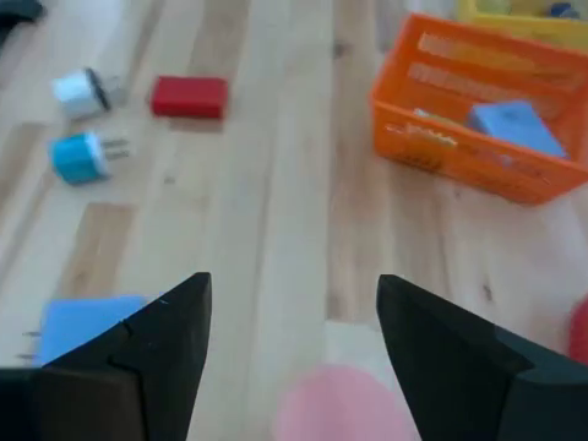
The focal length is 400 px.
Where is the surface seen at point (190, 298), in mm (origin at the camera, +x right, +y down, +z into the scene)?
(-23, 17, 86)

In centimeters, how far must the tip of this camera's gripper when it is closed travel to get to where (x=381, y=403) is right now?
5.8

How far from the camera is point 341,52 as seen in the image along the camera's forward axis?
38.6cm

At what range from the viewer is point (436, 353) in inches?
3.12

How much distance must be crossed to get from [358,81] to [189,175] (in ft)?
0.580

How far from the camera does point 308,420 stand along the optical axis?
130mm

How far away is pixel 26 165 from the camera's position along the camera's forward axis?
0.297 m

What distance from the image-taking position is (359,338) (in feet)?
0.803

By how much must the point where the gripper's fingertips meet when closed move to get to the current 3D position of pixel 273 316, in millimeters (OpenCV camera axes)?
(-13, 41, 139)

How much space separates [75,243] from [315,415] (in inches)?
8.47

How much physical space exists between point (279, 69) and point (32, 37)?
0.839 feet

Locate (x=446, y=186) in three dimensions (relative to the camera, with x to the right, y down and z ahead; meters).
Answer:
(0.113, -0.025, 0.309)

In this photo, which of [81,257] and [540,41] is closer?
[81,257]

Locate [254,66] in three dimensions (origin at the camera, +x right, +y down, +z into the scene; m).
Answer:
(-0.038, -0.143, 0.369)

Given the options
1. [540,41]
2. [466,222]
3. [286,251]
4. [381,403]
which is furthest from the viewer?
[540,41]

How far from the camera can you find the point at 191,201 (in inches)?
11.38

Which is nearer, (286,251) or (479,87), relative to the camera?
(286,251)

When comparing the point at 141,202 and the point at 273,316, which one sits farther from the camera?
the point at 141,202

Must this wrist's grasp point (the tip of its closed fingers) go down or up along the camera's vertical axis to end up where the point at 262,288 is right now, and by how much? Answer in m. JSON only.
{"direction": "down", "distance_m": 0.025}

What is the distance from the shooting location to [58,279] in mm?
251

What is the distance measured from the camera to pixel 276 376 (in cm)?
23.0

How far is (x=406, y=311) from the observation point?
0.091 meters

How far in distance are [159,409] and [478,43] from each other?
0.349 metres

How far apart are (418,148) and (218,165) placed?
14.8 cm

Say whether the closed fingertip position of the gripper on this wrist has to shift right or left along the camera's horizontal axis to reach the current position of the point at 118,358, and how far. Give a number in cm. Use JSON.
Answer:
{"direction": "left", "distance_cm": 2.7}

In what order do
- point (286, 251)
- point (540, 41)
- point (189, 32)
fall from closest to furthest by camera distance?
point (286, 251) < point (540, 41) < point (189, 32)

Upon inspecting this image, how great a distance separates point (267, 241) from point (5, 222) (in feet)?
0.629
